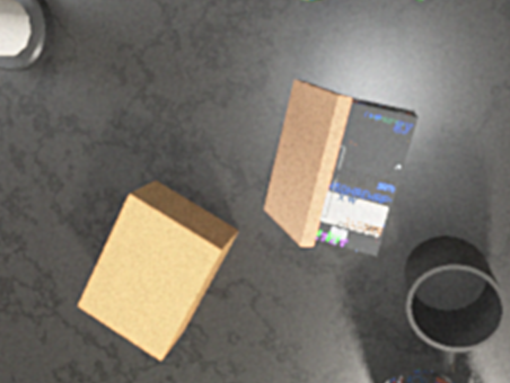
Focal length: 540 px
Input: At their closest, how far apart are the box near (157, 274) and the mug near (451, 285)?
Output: Roughly 6 in
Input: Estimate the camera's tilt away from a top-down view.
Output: Roughly 19 deg
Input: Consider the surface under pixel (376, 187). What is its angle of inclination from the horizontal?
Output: Roughly 0 deg
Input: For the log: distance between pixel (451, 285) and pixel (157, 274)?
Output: Roughly 11 in
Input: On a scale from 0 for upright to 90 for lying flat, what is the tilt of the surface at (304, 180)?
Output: Roughly 35 deg
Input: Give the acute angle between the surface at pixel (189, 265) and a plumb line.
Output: Roughly 90 deg
